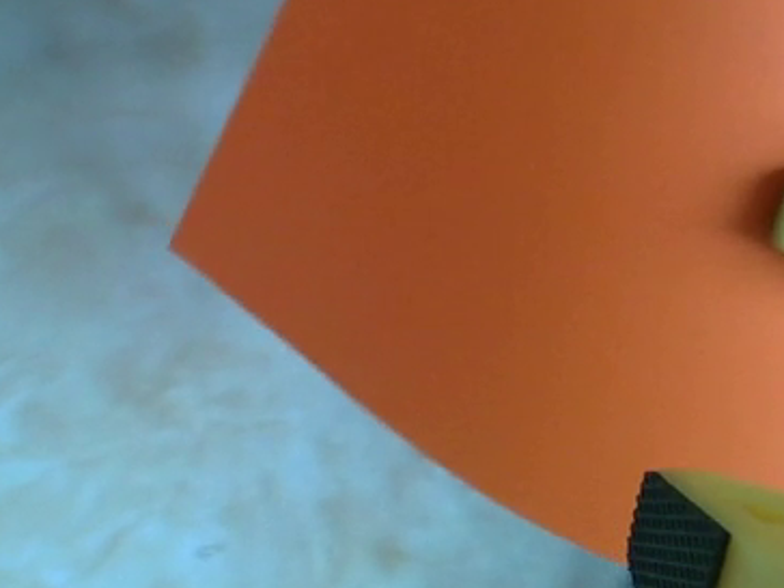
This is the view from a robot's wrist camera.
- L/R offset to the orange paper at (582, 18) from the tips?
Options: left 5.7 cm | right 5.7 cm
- right 5.7 cm
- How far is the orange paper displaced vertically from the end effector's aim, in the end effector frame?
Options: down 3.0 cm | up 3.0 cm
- up 3.0 cm
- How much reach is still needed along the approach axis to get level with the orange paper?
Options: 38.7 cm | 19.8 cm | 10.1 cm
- 10.1 cm
